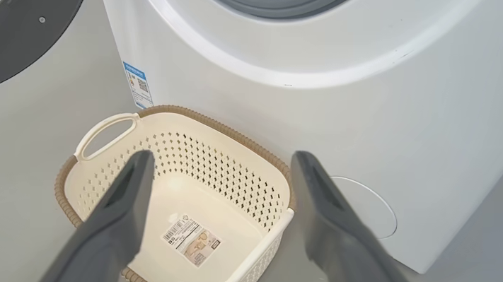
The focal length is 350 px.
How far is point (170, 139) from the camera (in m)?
0.56
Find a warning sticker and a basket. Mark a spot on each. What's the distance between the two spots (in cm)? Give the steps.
Warning sticker: at (187, 237), depth ≈ 50.5 cm
Basket: at (222, 205), depth ≈ 54.3 cm
Gap across the image ≈ 6.3 cm
Depth gap = 54.3 − 50.5 = 3.8 cm
Straight-line distance = √(gap across the image² + depth gap²) = √(6.3² + 3.8²) = 7.4 cm
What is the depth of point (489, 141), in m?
0.27
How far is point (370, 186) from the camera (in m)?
0.39
